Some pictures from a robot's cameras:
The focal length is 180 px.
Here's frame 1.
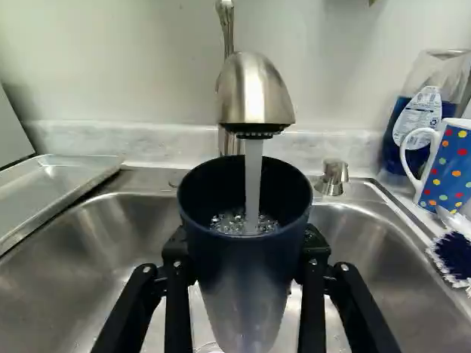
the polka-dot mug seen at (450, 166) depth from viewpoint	24 centimetres.
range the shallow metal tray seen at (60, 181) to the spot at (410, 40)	74 centimetres.
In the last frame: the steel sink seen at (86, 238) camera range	32 centimetres.
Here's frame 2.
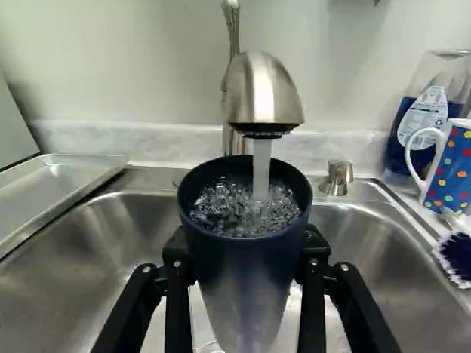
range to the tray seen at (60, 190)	41 centimetres.
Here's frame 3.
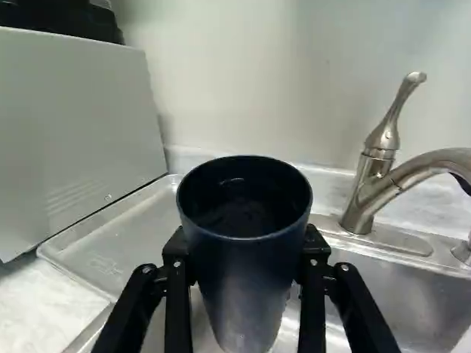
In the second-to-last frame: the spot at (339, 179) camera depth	32 centimetres.
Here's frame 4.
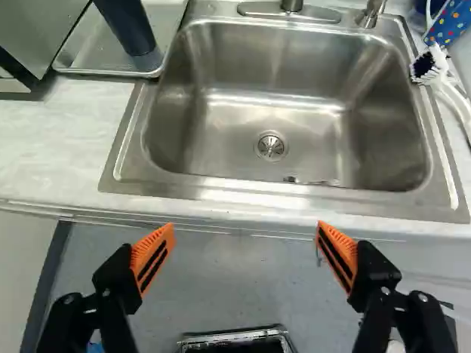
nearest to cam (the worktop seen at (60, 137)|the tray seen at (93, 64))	The worktop.
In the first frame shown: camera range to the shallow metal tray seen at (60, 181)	39 centimetres.
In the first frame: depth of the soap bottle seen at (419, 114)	29 centimetres.
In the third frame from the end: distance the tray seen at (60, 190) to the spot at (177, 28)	42 centimetres.
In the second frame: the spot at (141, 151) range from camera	45 centimetres.
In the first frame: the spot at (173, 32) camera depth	35 centimetres.
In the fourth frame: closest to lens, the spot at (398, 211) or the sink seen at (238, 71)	The spot at (398, 211).
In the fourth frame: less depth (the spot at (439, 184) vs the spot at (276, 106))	The spot at (439, 184).
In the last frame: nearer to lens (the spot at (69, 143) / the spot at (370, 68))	The spot at (69, 143).
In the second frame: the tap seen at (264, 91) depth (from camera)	10 centimetres.
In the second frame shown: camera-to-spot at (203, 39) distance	36 centimetres.
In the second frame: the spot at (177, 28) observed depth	35 centimetres.
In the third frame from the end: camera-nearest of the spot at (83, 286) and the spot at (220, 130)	The spot at (83, 286).
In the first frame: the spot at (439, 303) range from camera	18 centimetres.
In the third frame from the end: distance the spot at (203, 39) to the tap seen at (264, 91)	34 centimetres.
